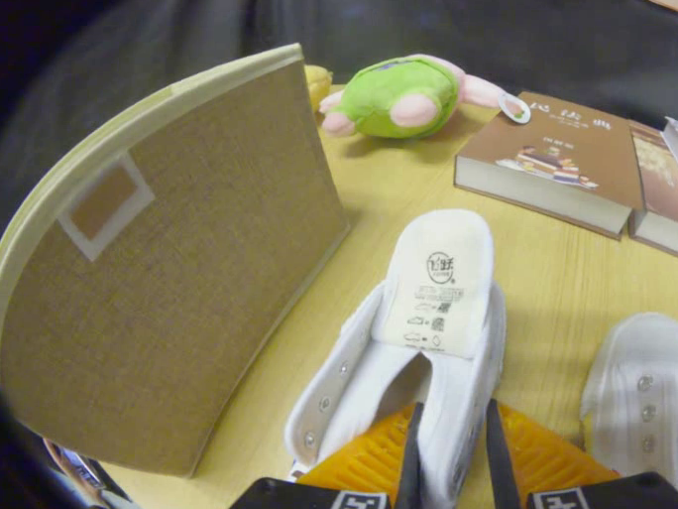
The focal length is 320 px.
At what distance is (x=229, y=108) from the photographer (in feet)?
0.481

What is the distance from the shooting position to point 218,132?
14.9cm

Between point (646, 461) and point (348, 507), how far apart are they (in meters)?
0.113

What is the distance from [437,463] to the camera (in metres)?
0.088

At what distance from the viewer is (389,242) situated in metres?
0.257

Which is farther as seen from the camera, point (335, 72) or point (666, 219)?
point (335, 72)

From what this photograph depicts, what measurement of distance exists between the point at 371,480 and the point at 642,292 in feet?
0.760

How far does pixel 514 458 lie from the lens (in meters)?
0.075

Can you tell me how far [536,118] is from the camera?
305 millimetres

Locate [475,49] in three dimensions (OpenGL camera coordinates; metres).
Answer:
(0.233, 0.530, -0.537)

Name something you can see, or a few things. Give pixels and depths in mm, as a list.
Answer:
- table (551, 292): 184 mm

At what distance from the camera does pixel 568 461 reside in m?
0.063

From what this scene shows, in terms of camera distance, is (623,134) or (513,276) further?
(623,134)

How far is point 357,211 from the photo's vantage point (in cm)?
29.4

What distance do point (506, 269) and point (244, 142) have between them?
19.6 centimetres

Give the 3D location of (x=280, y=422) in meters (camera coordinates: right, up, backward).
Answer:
(-0.047, -0.116, -0.181)

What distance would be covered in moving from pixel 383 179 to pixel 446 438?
0.279 metres
